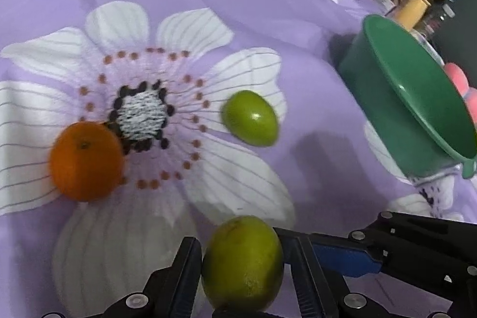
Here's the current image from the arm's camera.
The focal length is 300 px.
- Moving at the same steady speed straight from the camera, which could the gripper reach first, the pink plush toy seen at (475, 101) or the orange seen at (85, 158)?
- The orange.
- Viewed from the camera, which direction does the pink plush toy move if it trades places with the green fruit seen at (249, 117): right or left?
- Left.
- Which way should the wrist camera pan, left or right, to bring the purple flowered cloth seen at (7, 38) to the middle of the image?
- Left.
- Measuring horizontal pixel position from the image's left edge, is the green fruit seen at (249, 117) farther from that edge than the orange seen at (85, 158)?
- Yes.
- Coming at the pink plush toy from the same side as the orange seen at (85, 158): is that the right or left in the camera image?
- Left.
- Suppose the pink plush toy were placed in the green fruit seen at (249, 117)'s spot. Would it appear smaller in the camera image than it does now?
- No.
